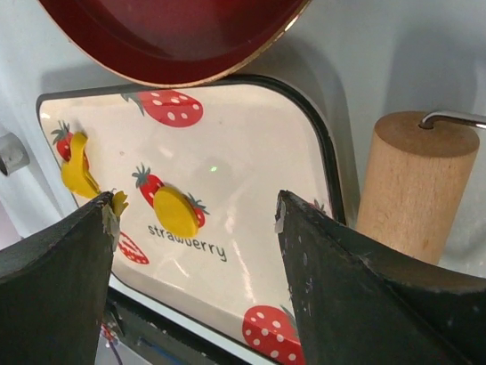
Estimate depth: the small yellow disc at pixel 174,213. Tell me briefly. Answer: Approximately 35.2 cm.
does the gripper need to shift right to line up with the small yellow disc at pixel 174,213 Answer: nope
